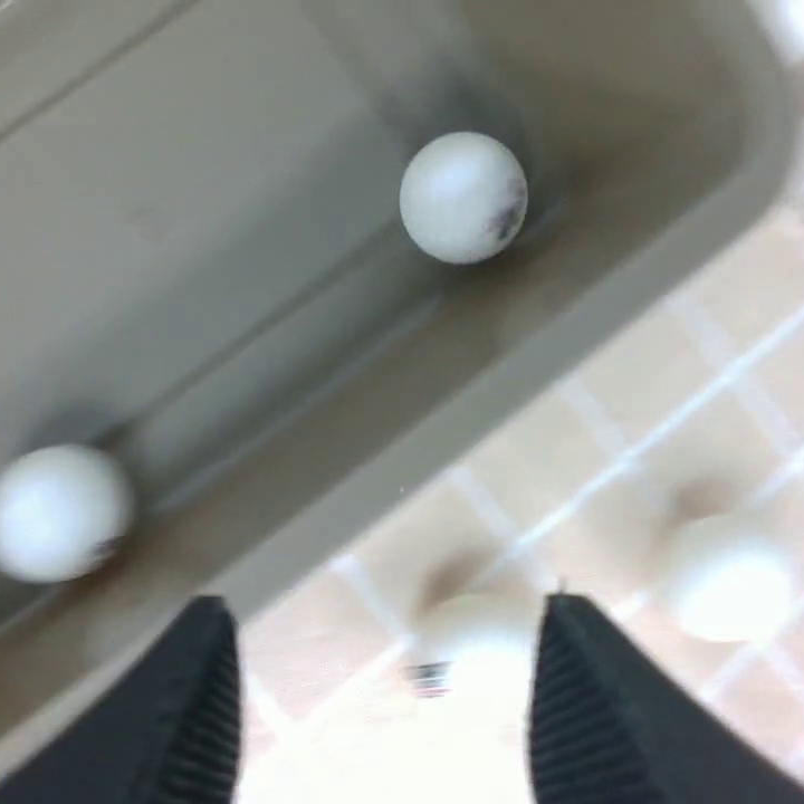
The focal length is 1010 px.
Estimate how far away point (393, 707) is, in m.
0.329
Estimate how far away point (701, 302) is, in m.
0.343
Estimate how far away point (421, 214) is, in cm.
30.5
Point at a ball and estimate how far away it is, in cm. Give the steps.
Location: (466, 182)
Edge pixels: (463, 132), (463, 264)
Apparent size = 264 - 132 = 132 px
Actual size ≈ 4.0 cm
Distance = focal length × actual size / apparent size = 1010 × 4.0 / 132 = 30.6 cm
